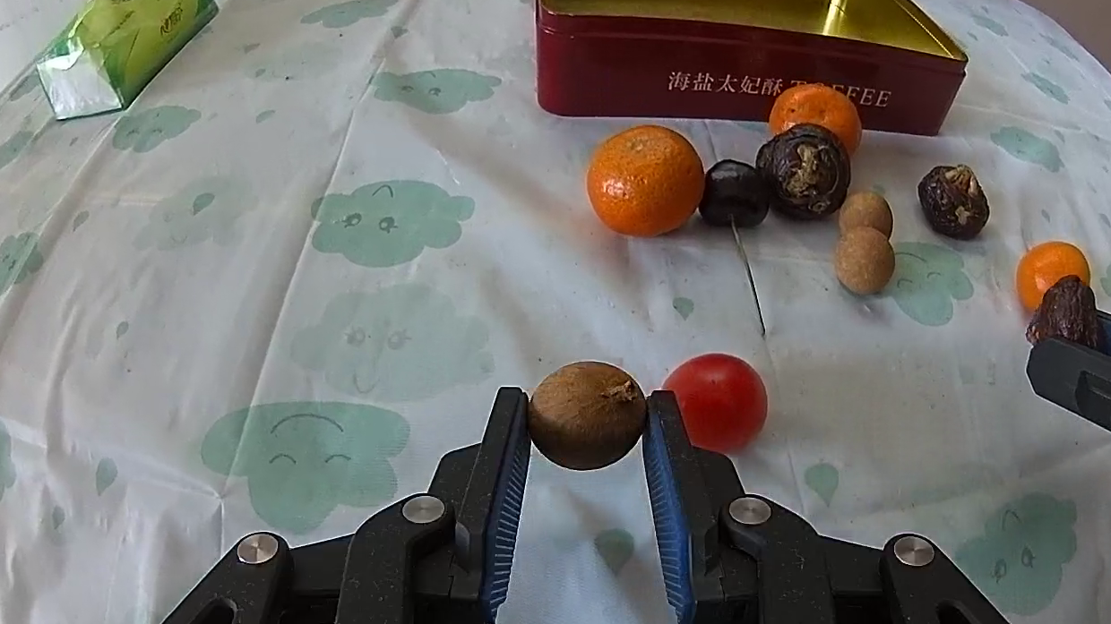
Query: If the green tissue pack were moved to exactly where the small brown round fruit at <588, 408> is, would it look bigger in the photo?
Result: yes
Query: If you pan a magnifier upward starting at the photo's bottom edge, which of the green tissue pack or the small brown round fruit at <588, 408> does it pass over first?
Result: the small brown round fruit
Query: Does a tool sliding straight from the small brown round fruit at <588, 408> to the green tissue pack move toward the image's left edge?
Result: yes
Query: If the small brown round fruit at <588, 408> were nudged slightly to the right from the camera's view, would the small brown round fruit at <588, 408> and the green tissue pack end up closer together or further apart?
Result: further apart
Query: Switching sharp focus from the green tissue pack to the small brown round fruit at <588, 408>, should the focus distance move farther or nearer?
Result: nearer
